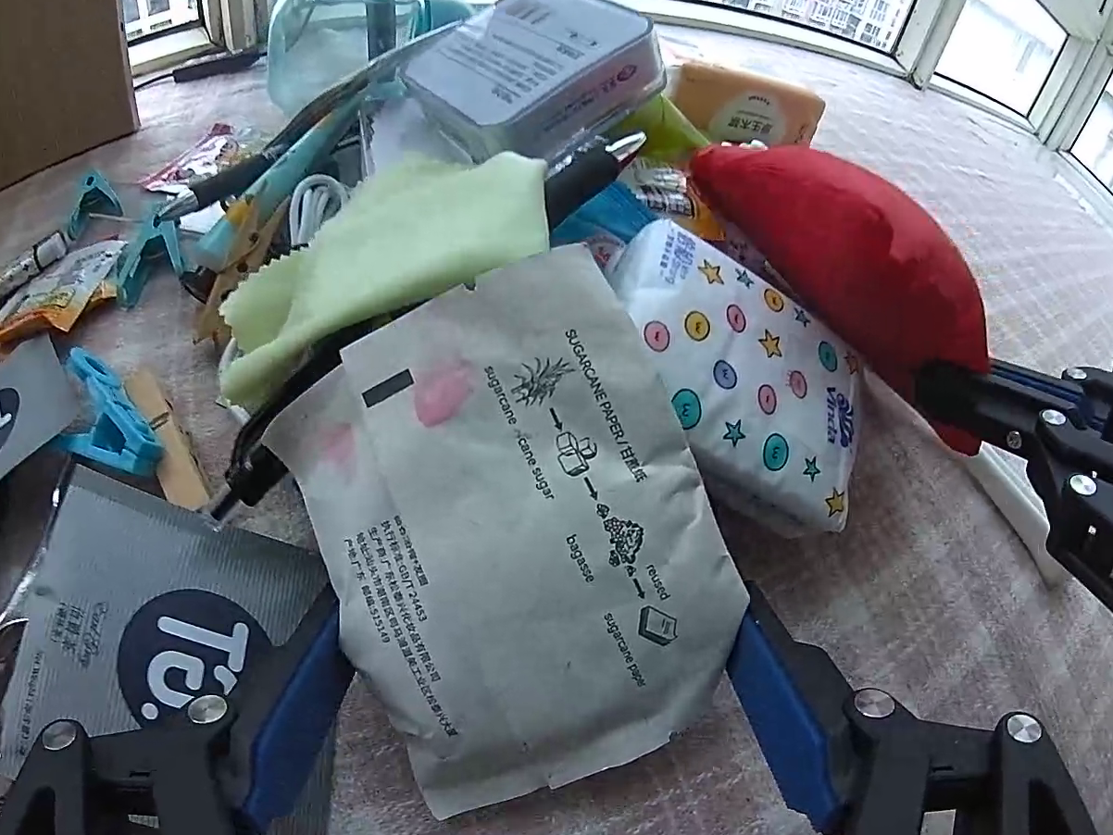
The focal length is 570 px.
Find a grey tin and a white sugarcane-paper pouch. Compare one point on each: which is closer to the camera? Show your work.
Grey tin: pixel (539, 59), depth ~ 14.5 cm
White sugarcane-paper pouch: pixel (531, 513), depth ~ 9.5 cm
Depths: 9.5 < 14.5
Closer to the camera: white sugarcane-paper pouch
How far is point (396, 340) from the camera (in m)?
0.10
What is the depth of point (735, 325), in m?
0.12
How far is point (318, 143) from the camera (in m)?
0.18
